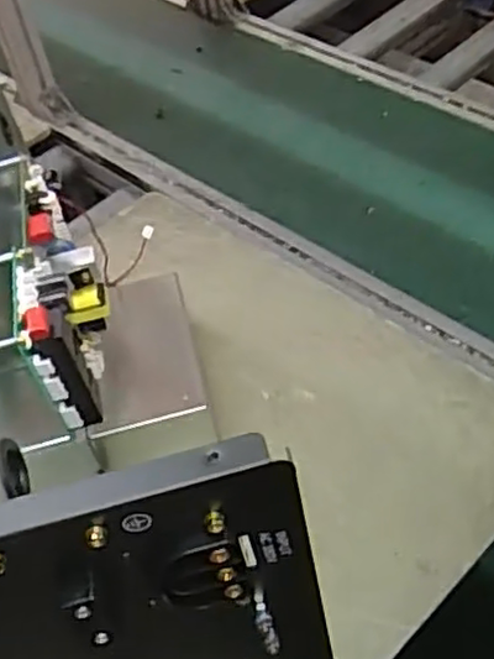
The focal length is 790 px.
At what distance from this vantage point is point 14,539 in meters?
0.347

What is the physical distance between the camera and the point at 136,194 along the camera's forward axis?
1054 mm

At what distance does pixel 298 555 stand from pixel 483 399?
1.246ft

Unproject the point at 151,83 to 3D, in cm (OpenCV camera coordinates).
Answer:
(-14.0, -36.1, 121.1)

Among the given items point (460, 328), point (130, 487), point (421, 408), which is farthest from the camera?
point (460, 328)

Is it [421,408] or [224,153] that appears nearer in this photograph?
[421,408]

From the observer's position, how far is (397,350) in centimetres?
78.6

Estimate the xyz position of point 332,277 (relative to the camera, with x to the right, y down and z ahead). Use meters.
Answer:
(0.097, -0.057, 0.885)

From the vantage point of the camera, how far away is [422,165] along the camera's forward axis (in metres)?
1.019

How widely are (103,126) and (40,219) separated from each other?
1.932 feet

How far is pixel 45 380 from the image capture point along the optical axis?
0.476 meters

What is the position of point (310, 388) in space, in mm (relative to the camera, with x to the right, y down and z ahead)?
(62, 58, 763)

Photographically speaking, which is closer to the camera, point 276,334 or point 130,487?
point 130,487

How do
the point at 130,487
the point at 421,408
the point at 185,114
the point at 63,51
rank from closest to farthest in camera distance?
the point at 130,487
the point at 421,408
the point at 185,114
the point at 63,51

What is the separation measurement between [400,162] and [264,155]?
0.179 meters

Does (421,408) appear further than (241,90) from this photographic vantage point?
No

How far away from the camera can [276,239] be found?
93.3 centimetres

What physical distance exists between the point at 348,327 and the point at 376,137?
0.359 metres

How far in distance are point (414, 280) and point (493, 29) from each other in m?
0.581

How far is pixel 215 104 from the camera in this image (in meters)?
1.157

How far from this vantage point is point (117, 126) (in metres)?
1.133

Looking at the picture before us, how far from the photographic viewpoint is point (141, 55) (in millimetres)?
1263

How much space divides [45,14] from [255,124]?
54.4 centimetres
